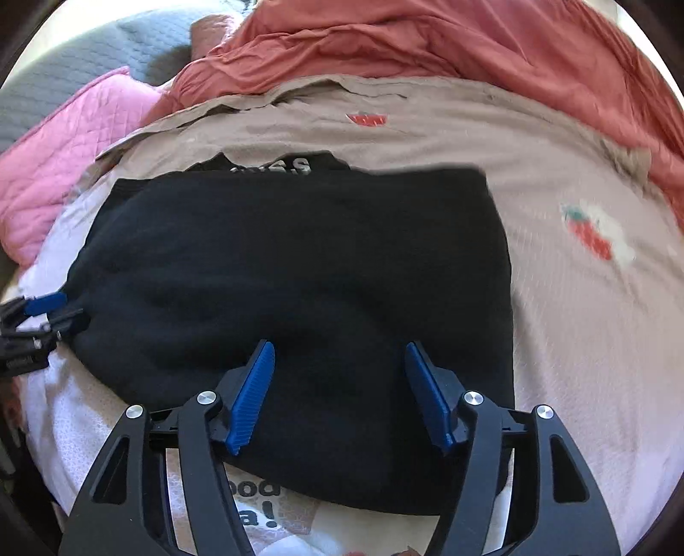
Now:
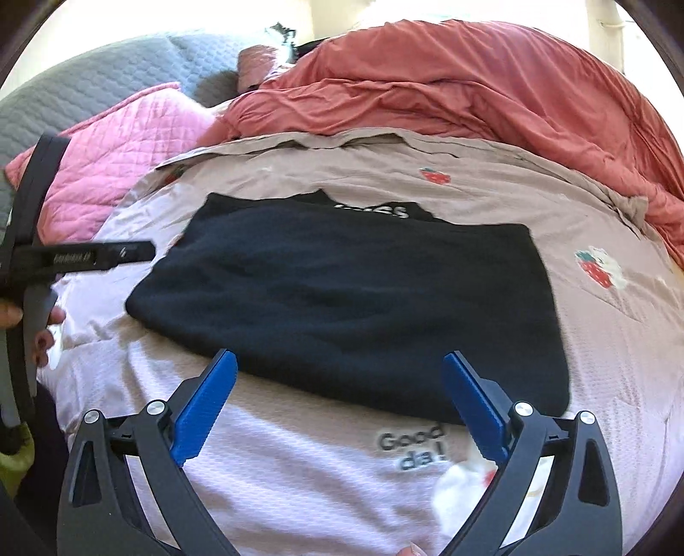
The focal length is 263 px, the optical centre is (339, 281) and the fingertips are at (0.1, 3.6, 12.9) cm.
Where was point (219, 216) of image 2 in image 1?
[120, 205]
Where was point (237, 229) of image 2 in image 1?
[135, 217]
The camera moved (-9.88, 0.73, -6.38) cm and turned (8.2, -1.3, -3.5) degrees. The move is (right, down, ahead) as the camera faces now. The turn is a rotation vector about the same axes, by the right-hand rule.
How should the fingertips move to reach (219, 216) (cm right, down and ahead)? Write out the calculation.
Same point in image 1: (120, 205)
Lens distortion: too large to triangulate
Estimated depth: about 31.0 cm
Right of the camera: about -15.7 cm
Down from the camera: about -8.4 cm
From the fingertips = (right, down, depth) - fingertips = (-15.7, -8.4, 31.0) - (0.1, 3.6, 12.9) = (-15.8, -12.0, 18.1) cm
If I closed now, would that point be between the fingertips? no
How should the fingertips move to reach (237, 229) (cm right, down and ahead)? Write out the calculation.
Same point in image 1: (135, 217)
Lens distortion: too large to triangulate
Estimated depth: about 27.5 cm
Right of the camera: about -11.4 cm
Down from the camera: about -5.8 cm
From the fingertips = (right, down, depth) - fingertips = (-11.4, -5.8, 27.5) - (0.1, 3.6, 12.9) = (-11.5, -9.4, 14.6) cm
If I closed now, would that point be between the fingertips? no
